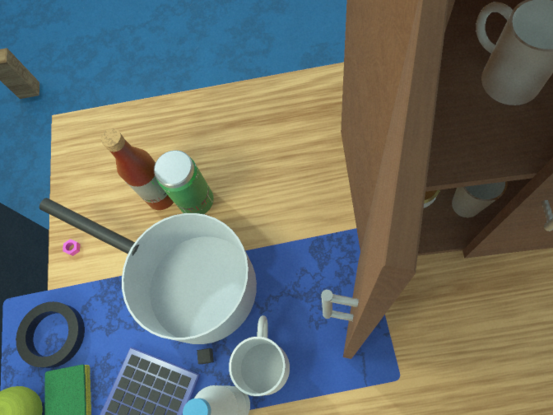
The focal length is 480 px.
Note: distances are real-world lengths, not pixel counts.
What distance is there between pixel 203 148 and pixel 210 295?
294mm

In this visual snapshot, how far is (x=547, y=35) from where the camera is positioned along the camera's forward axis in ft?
1.749

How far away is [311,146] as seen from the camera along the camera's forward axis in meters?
0.939

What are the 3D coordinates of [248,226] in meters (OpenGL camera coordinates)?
(-0.051, -0.034, -0.895)

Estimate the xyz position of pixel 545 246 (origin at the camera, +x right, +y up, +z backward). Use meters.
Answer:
(0.454, -0.066, -0.806)

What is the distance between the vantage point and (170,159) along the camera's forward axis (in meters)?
0.788

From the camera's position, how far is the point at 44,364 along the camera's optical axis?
81.9 cm

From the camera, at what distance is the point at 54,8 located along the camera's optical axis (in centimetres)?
210.4

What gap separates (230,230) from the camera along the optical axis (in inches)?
30.49

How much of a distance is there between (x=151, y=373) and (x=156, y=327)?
3.06 inches

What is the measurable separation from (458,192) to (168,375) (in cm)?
56.5

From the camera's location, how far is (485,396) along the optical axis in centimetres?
75.4

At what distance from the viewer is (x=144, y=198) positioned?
0.868 meters

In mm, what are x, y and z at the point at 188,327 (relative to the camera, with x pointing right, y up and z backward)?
(-152, -206, -835)

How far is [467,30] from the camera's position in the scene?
610 mm

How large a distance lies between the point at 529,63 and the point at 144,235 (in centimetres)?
59.1
